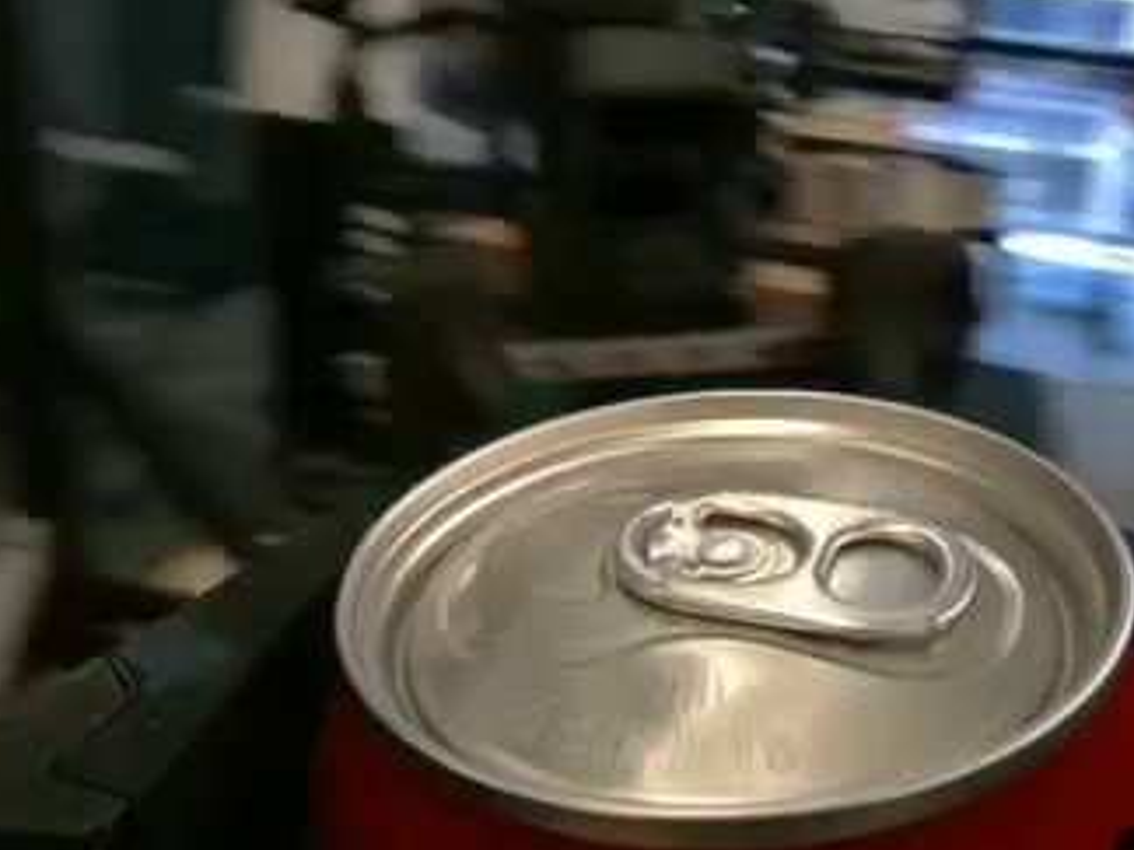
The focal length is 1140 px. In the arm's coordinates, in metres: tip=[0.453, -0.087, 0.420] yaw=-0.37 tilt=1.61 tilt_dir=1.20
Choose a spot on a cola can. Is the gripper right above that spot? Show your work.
Cola can: pixel (750, 764)
Spot straight below the gripper: (746, 574)
Offset right in the picture ≈ -0.005 m
Offset up in the picture ≈ -0.040 m
Picture right, in the arm's axes = (cos(yaw), sin(yaw)) = (cos(-0.37), sin(-0.37)) = (0.932, -0.362)
Picture up, in the arm's axes = (-sin(yaw), cos(yaw)) = (0.362, 0.932)
Move = offset right × picture right + offset up × picture up = -0.005 × (0.932, -0.362) + (-0.040) × (0.362, 0.932) = (-0.019, -0.035) m
Goal = tip + move = (0.453, -0.087) + (-0.019, -0.035) = (0.434, -0.122) m
Distance to move = √((-0.019)² + (-0.035)²) = 0.040 m
Lined up (within 0.02 m)? 0.040 ≥ 0.02, so no
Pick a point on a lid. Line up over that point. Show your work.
Lid: pixel (733, 620)
Spot straight below the gripper: (746, 574)
Offset right in the picture ≈ -0.005 m
Offset up in the picture ≈ -0.029 m
Picture right, in the arm's axes = (cos(yaw), sin(yaw)) = (cos(-0.37), sin(-0.37)) = (0.932, -0.362)
Picture up, in the arm's axes = (-sin(yaw), cos(yaw)) = (0.362, 0.932)
Move = offset right × picture right + offset up × picture up = -0.005 × (0.932, -0.362) + (-0.029) × (0.362, 0.932) = (-0.015, -0.025) m
Goal = tip + move = (0.453, -0.087) + (-0.015, -0.025) = (0.438, -0.112) m
Distance to move = √((-0.015)² + (-0.025)²) = 0.029 m
Lined up to begin with (within 0.02 m)? 0.029 ≥ 0.02, so no
